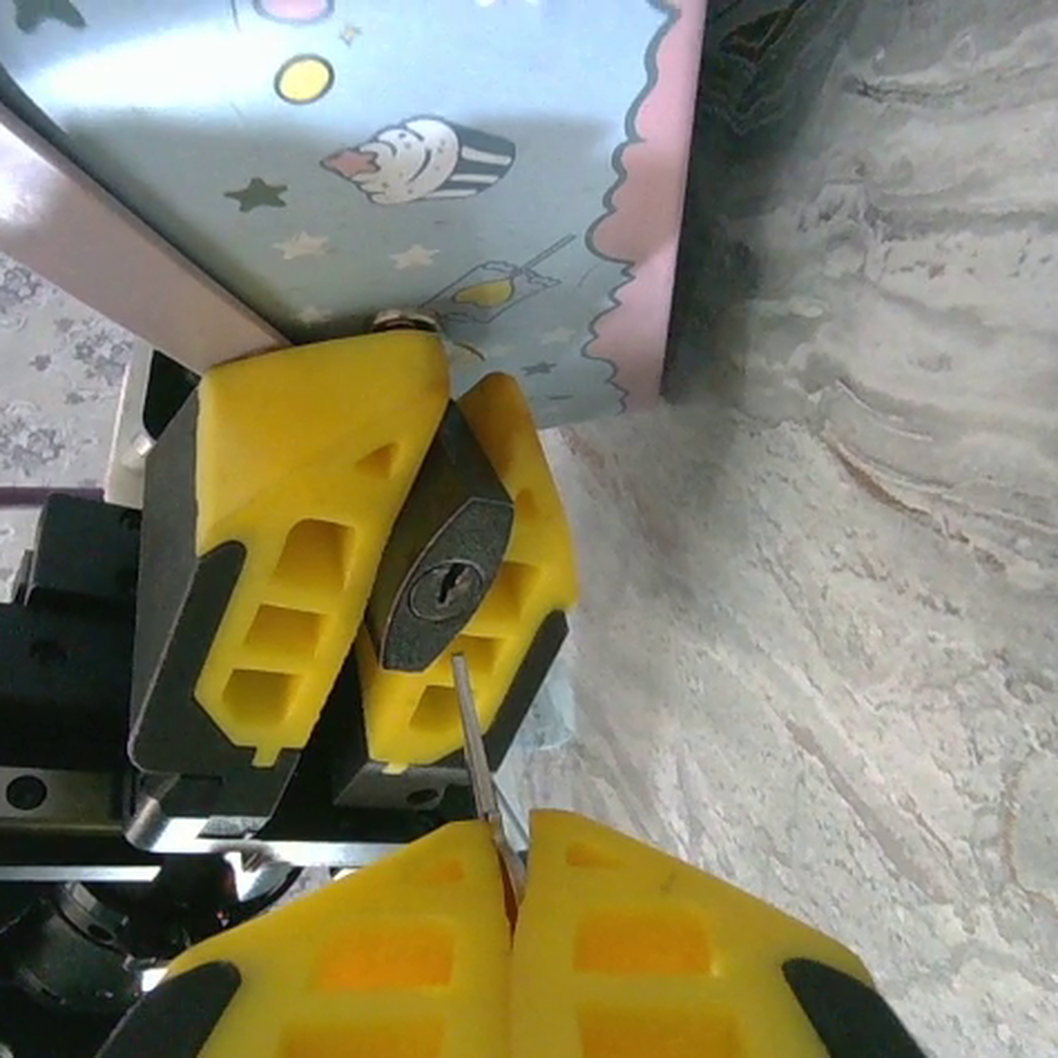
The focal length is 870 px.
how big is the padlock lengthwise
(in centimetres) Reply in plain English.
3.4 cm or so.
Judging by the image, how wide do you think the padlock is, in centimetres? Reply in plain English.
I'd put it at 1.6 cm.
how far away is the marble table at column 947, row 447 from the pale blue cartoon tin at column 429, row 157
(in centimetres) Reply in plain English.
Around 7.9 cm, point to point.
